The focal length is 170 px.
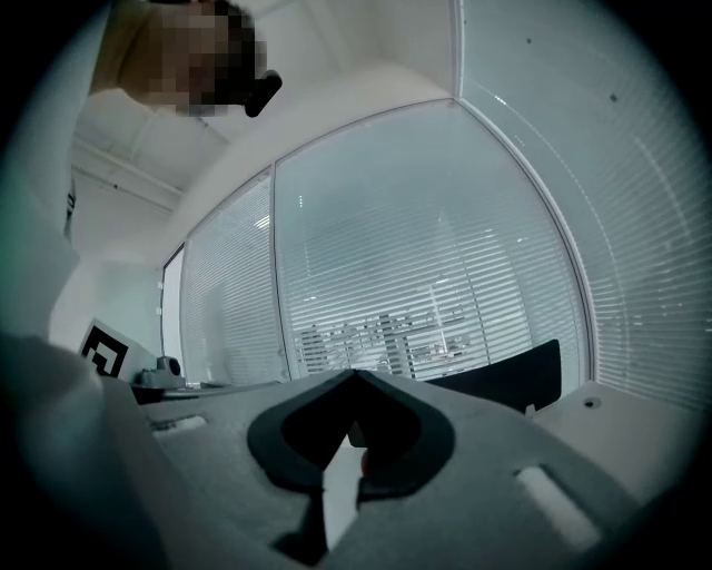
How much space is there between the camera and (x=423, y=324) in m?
0.497

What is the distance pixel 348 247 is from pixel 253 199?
76.8 cm

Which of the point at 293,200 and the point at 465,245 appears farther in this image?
the point at 293,200

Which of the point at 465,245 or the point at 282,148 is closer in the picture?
the point at 465,245

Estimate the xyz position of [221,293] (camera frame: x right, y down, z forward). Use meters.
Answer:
(-0.792, 0.054, 0.827)

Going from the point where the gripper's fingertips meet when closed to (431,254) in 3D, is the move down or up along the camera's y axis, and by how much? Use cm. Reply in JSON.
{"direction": "up", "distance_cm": 15.1}

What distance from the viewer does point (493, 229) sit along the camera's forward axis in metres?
0.468

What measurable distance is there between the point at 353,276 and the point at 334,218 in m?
0.263

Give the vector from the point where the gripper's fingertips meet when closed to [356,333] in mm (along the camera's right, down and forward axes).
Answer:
(3, 115, 451)

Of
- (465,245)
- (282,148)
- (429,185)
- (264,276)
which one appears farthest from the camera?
(282,148)

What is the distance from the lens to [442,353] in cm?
46.4

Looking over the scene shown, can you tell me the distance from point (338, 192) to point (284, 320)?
1.944ft

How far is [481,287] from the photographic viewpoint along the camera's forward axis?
45.9 cm

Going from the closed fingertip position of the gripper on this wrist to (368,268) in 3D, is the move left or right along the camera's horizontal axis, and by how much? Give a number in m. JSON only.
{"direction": "right", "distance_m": 0.046}

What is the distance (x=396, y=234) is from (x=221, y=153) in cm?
214.1

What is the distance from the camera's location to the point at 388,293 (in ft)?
1.790

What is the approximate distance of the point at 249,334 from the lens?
2.317 ft

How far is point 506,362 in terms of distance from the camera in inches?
14.77

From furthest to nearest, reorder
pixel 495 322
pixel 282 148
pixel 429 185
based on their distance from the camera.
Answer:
pixel 282 148 > pixel 429 185 > pixel 495 322

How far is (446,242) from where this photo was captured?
1.682 ft

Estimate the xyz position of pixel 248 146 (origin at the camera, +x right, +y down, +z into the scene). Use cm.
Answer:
(-95.7, -120.9, 107.5)

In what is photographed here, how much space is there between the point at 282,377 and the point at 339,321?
1.191ft

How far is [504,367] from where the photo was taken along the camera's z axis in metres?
0.375

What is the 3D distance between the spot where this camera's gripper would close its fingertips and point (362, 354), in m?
0.471

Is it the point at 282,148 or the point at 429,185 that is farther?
the point at 282,148

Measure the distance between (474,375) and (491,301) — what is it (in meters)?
0.232

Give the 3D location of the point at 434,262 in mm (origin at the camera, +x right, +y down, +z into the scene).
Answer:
(249, -71, 516)
